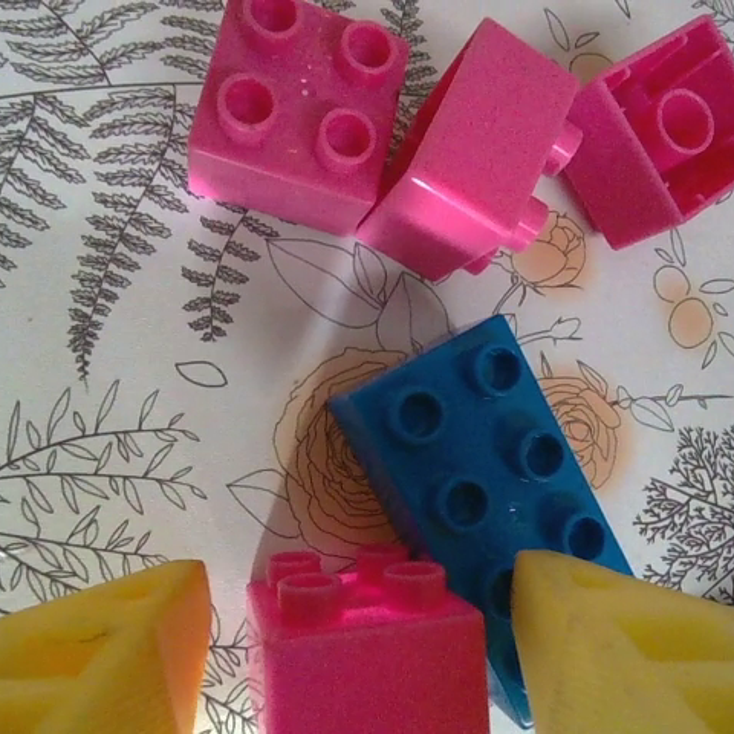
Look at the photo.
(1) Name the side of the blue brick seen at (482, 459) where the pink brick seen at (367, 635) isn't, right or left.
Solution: right
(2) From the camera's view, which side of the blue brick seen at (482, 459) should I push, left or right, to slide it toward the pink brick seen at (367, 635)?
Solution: right
